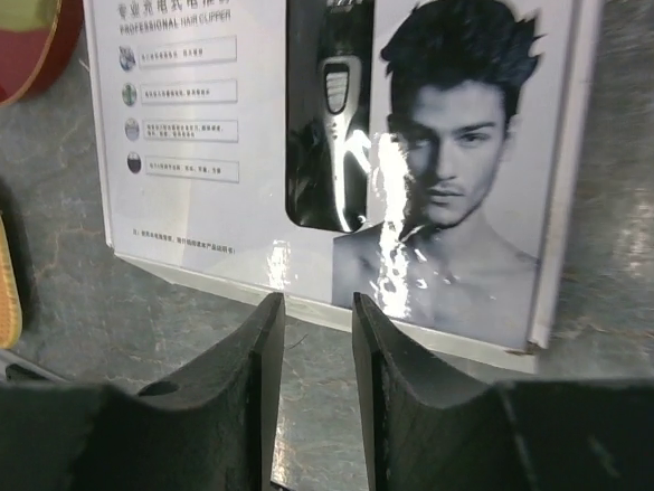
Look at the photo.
### Compute the depth of the point at <330, 5> in camera coordinates.
0.185 m

### Compute the depth of the point at <30, 226> in camera coordinates.
0.465 m

### Compute the depth of the point at <176, 21> in camera coordinates.
0.229 m

### Compute the depth of the point at <584, 286> in camera coordinates.
0.215 m

### Compute the depth of the point at <572, 167> in camera coordinates.
0.154 m

